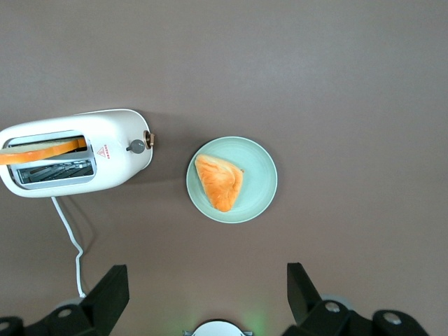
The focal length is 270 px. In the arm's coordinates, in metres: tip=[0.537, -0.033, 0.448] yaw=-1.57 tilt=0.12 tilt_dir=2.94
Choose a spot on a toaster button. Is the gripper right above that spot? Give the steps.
Toaster button: at (151, 140)
Where the gripper would land: (228, 142)
Offset right in the image ≈ -0.157 m
Offset up in the image ≈ 0.013 m
Image right, in the arm's axes = (cos(yaw), sin(yaw)) = (cos(-1.57), sin(-1.57)) = (0.001, -1.000)
Image up, in the arm's axes = (-sin(yaw), cos(yaw)) = (1.000, 0.001)
Move = offset right × image right + offset up × image up = -0.157 × (0.001, -1.000) + 0.013 × (1.000, 0.001) = (0.013, 0.157) m
Goal = tip + move = (0.537, -0.033) + (0.013, 0.157) = (0.550, 0.124) m
Length of the move = √(0.013² + 0.157²) = 0.158 m
Lined up (within 0.02 m)? 0.158 ≥ 0.02, so no
